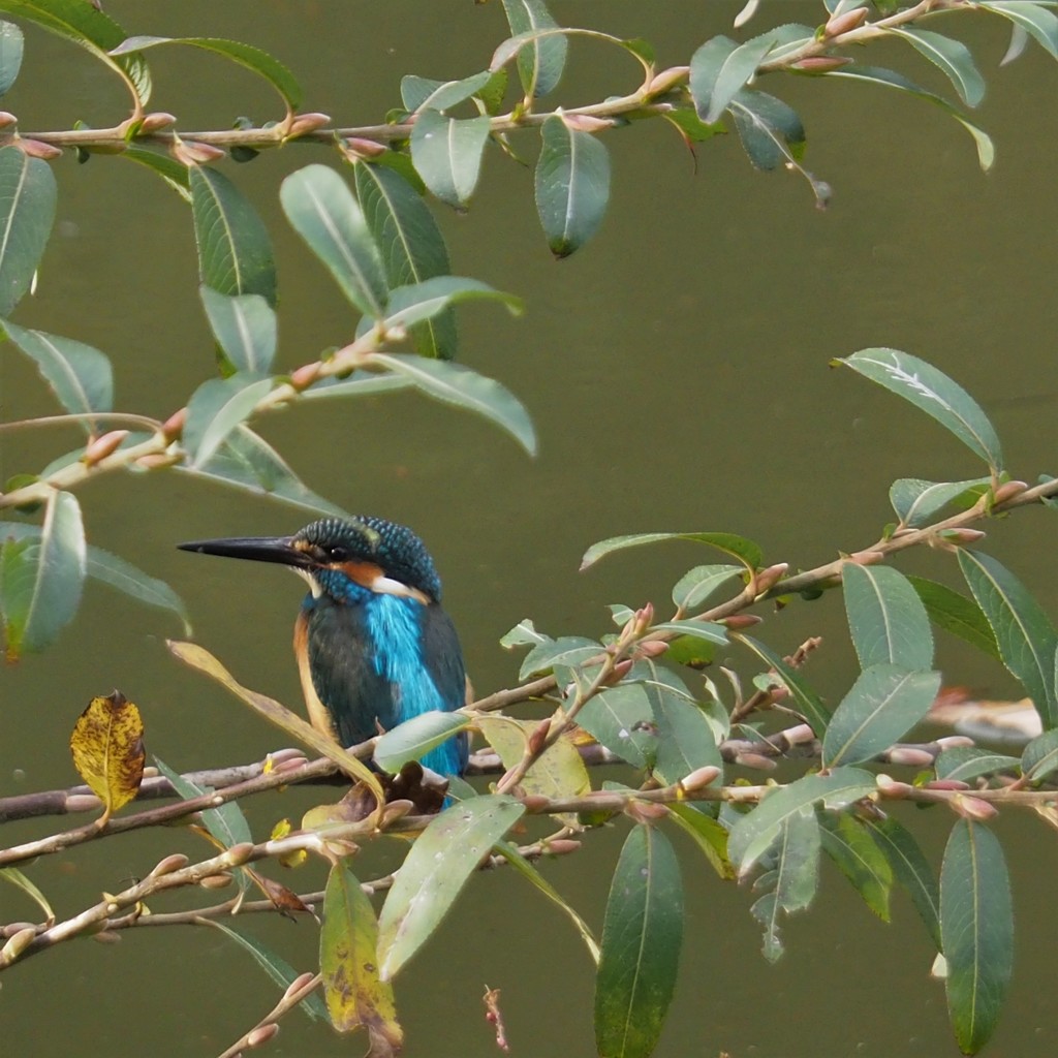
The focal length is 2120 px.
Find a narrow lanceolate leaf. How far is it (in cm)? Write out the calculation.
Pixel: (974, 931)
Edges: (974, 823), (976, 1052)
Span in the image = √((976 - 974)² + (1052 - 823)²) = 229 px
True span ≈ 6.8 cm
Distance = focal length · true span / span in the image = 2120 · 6.8 / 229 = 63.0 cm
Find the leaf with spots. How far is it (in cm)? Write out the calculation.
Pixel: (355, 966)
Edges: (333, 867), (379, 1057)
Span in the image = √((379 - 333)² + (1057 - 867)²) = 195 px
True span ≈ 5.8 cm
Distance = focal length · true span / span in the image = 2120 · 5.8 / 195 = 63.1 cm
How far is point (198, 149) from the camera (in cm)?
67.0
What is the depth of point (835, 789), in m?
0.615
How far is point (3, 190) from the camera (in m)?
0.657
